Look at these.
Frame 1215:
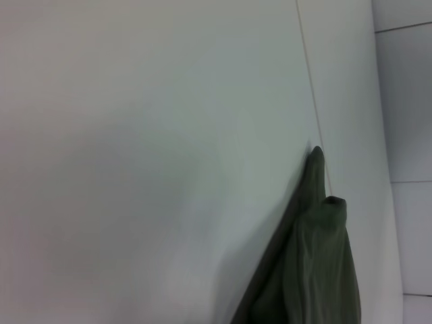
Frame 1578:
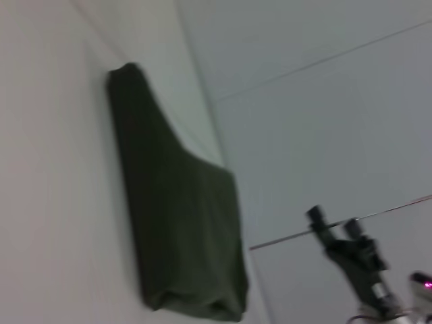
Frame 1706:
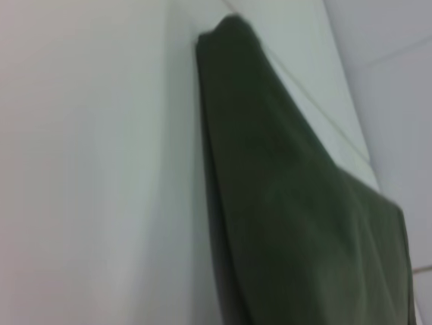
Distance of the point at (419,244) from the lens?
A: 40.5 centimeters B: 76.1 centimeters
B
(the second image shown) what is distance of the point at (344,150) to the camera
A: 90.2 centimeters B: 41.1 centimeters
A
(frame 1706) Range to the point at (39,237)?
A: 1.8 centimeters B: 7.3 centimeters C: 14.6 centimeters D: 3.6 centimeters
C
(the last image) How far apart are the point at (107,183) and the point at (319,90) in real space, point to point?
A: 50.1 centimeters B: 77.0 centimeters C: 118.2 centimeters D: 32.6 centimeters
A
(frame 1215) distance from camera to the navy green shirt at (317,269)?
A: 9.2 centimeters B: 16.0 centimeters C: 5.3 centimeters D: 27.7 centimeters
D
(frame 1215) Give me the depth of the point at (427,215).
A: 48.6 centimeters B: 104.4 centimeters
B
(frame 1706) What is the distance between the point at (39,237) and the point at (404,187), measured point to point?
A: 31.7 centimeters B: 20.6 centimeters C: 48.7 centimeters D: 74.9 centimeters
D
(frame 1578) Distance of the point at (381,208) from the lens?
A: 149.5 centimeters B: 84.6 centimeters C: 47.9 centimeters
B
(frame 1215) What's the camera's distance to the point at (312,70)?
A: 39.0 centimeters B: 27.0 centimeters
A
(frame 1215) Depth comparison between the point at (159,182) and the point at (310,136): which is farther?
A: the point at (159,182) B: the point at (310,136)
B
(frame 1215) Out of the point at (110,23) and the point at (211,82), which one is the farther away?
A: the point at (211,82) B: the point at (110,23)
A
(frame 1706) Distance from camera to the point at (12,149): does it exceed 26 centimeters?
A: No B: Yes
A
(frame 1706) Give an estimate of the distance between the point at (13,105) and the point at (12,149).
1.6 centimeters
